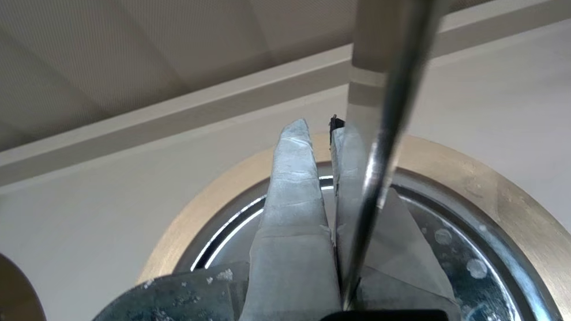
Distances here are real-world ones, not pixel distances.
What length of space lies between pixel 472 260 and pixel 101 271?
260 mm

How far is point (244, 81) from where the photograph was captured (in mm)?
287

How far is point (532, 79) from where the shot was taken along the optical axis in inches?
10.32

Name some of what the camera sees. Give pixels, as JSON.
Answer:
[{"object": "ladle handle", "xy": [384, 142]}]

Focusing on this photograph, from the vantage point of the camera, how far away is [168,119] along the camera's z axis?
0.299m

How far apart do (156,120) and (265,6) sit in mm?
126

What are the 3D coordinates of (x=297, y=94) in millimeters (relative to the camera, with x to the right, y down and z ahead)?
(10, -53, 300)

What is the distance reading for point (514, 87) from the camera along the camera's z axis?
10.36 inches

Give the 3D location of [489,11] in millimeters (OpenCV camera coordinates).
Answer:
(146, -107, 257)

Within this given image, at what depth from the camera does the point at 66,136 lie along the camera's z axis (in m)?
0.312

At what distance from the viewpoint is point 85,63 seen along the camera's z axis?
27.0 centimetres

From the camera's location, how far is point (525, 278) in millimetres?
211

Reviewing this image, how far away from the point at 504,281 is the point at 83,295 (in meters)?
0.288

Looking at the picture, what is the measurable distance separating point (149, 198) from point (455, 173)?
0.229m

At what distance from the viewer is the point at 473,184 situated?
9.31 inches
